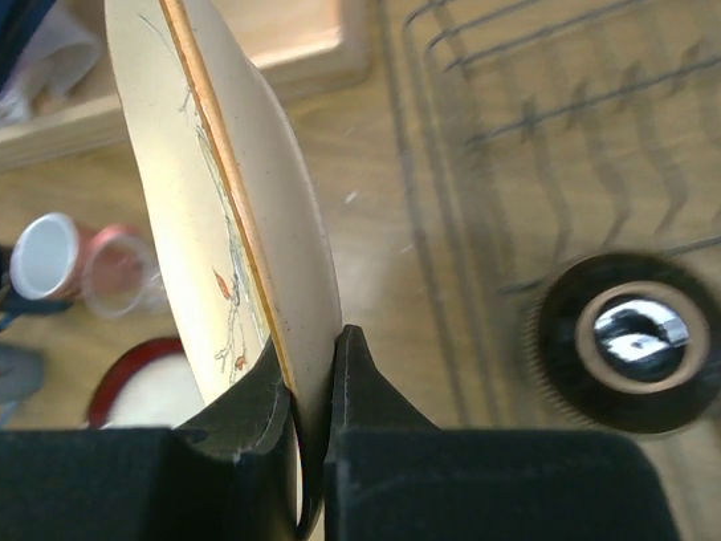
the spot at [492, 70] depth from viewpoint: 0.396 m
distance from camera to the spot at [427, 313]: 0.383 m
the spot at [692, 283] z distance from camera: 0.272 m
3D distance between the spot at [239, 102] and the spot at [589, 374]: 0.231 m
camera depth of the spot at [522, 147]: 0.378 m
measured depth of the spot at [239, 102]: 0.098 m
